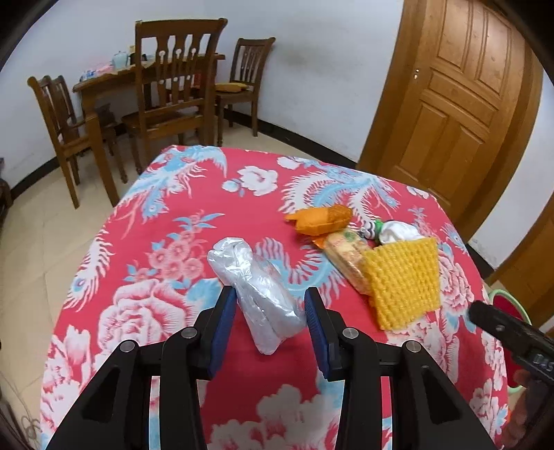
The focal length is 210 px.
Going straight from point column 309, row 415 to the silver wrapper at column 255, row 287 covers 11 cm.
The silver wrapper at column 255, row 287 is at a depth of 11 cm.
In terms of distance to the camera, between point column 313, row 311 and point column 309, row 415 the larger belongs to point column 309, row 415.
